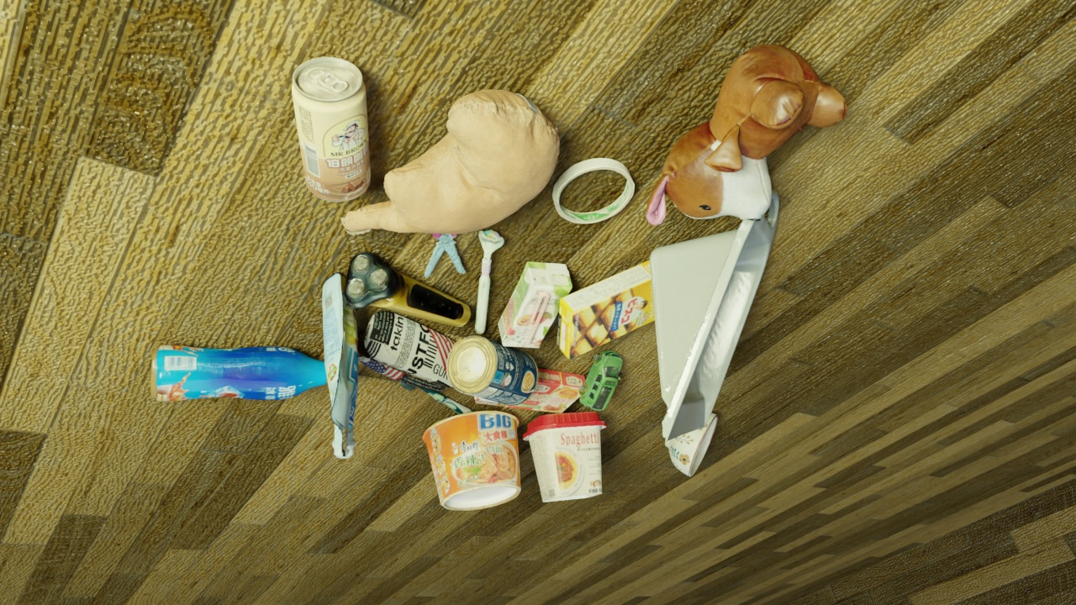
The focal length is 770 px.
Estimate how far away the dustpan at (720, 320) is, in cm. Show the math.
Opposite edges: (775, 192), (688, 432)
Physical size ≈ 28.6 cm
Size in the image = √((775 − 688)² + (432 − 192)²) = 255 px
Depth = focal length × physical size ÷ size in the image = 770 × 28.6 ÷ 255 = 86.4 cm
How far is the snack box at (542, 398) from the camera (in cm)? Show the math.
Opposite edges: (475, 396), (568, 407)
Physical size ≈ 13.5 cm
Size in the image = √((568 − 475)² + (407 − 396)²) = 94 px
Depth = focal length × physical size ÷ size in the image = 770 × 13.5 ÷ 94 = 110.6 cm
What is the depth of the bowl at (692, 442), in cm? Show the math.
Opposite edges: (666, 447), (717, 416)
Physical size ≈ 10.1 cm
Size in the image = √((717 − 666)² + (447 − 416)²) = 60 px
Depth = focal length × physical size ÷ size in the image = 770 × 10.1 ÷ 60 = 129.6 cm
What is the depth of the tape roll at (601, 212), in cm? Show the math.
Opposite edges: (552, 190), (634, 190)
Physical size ≈ 8.7 cm
Size in the image = 634 − 552 = 82 px
Depth = focal length × physical size ÷ size in the image = 770 × 8.7 ÷ 82 = 81.7 cm
